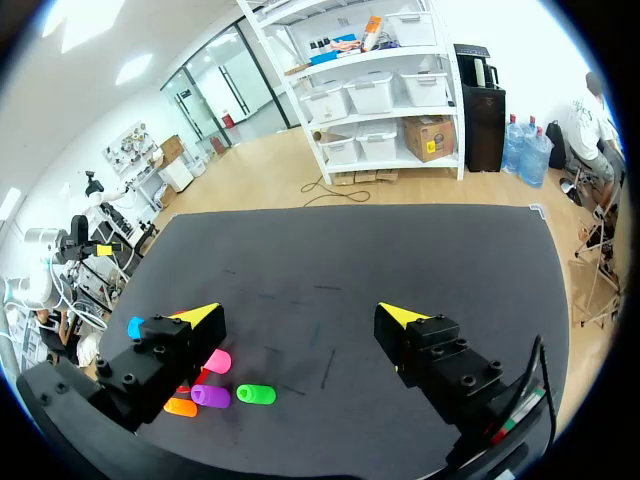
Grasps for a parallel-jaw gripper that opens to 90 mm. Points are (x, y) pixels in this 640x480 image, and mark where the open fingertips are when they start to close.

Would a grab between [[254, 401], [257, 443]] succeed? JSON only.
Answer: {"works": false, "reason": "finger_hits_object"}

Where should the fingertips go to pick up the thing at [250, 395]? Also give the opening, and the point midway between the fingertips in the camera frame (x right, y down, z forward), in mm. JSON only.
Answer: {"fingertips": [[259, 378], [259, 410]], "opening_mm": 47, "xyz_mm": [-62, 208, 209]}

